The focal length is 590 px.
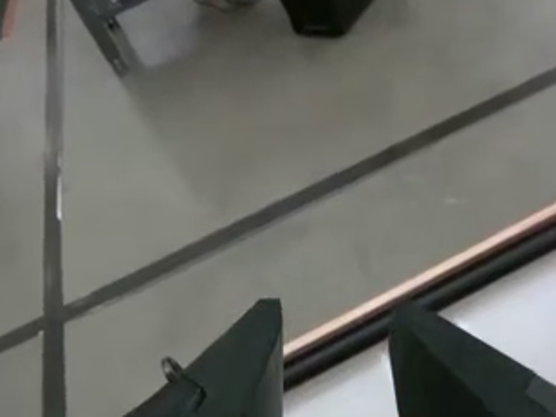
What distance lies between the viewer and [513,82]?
6.481 ft

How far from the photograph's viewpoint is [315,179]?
1.939 meters

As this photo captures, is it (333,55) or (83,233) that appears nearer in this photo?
(83,233)

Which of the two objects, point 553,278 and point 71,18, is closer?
point 553,278

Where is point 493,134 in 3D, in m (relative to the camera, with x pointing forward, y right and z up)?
(1.826, 0.675, 0.231)

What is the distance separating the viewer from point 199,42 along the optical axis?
2.870 m

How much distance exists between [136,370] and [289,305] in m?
0.464

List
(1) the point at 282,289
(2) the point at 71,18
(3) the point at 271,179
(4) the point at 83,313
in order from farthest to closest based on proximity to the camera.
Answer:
1. (2) the point at 71,18
2. (3) the point at 271,179
3. (4) the point at 83,313
4. (1) the point at 282,289

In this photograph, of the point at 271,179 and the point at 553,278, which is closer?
the point at 553,278

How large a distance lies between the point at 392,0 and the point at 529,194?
4.309 feet

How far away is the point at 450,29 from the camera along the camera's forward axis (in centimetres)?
230.9

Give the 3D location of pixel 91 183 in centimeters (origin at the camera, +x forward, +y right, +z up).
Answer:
(234.1, -74.3, 10.0)

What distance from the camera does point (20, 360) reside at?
1.796m

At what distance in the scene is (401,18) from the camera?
2.469 metres

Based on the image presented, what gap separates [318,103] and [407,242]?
0.803 m

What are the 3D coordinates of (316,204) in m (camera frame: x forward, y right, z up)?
(1.853, 0.123, 0.011)

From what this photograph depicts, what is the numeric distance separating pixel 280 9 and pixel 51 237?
4.996ft

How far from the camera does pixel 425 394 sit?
84mm

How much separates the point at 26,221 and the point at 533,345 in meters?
2.210

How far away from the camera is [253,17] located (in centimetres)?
287.0

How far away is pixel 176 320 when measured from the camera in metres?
1.702

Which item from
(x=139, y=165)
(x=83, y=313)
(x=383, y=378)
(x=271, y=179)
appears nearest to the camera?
(x=383, y=378)

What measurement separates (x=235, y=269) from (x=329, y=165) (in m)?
0.489
